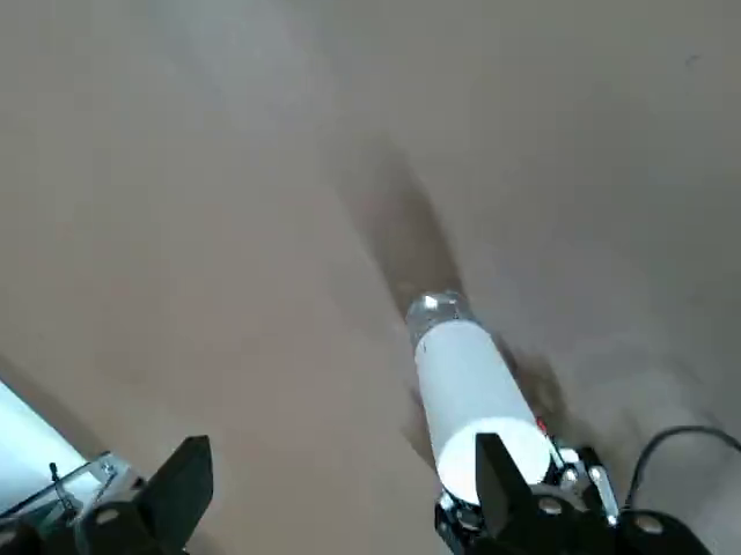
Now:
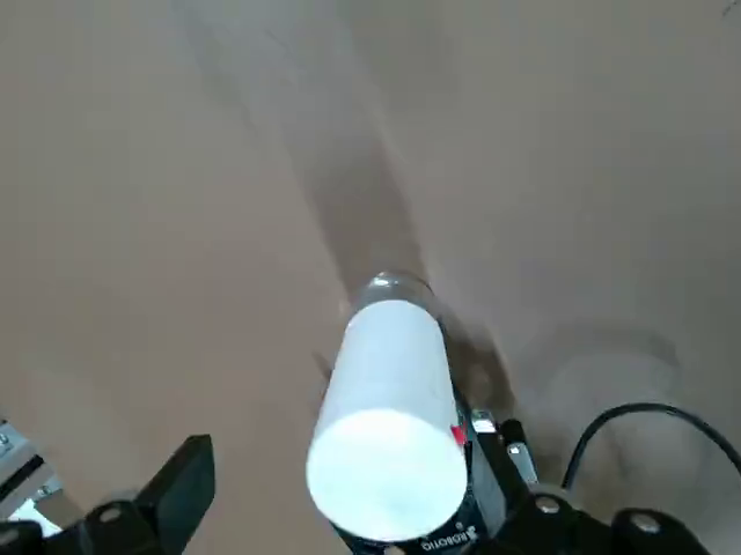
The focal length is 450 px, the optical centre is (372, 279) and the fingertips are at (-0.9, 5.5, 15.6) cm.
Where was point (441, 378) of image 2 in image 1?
[514, 389]
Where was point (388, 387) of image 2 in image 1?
[485, 399]
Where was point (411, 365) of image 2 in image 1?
[492, 379]
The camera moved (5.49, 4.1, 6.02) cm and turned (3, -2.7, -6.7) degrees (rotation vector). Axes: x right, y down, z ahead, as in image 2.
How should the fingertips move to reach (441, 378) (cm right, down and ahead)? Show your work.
In image 1: (514, 389)
Lens distortion: small
Corrected for the turn = (514, 389) rotated by (-3, 2.7, 6.7) degrees = (524, 434)
Disparity in x = 524 - 441 = 83 px
Pixels from centre = 524 - 372 = 152 px
Depth = (focal length * move right - pixels from centre * move ahead) / disparity = (450 * 5.49 - 152 * 6.02) / 83 = (2470.5 - 915.04) / 83 = 1555.46 / 83 = 18.7 cm
Right of the camera = (x - centre x) * depth / focal length = (441 - 372) * 18.7 / 450 = 2.9 cm
Down from the camera = (y - centre y) * depth / focal length = (378 - 279) * 18.7 / 450 = 4.1 cm
Offset = (right, down, depth) - fingertips = (2.9, 4.1, 18.7) - (-0.9, 5.5, 15.6) = (3.8, -1.4, 3.1) cm
Between the fingers? no
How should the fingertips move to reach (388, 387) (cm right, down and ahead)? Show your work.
In image 1: (485, 399)
Lens distortion: small
Corrected for the turn = (485, 399) rotated by (-3, 2.7, 6.7) degrees = (493, 440)
Disparity in x = 493 - 388 = 105 px
Pixels from centre = 493 - 372 = 121 px
Depth = (focal length * move right - pixels from centre * move ahead) / disparity = (450 * 5.49 - 121 * 6.02) / 105 = (2470.5 - 728.42) / 105 = 1742.08 / 105 = 16.6 cm
Right of the camera = (x - centre x) * depth / focal length = (388 - 372) * 16.6 / 450 = 0.6 cm
Down from the camera = (y - centre y) * depth / focal length = (387 - 279) * 16.6 / 450 = 4.0 cm
Offset = (right, down, depth) - fingertips = (0.6, 4.0, 16.6) - (-0.9, 5.5, 15.6) = (1.5, -1.5, 1.0) cm
Between the fingers? maybe
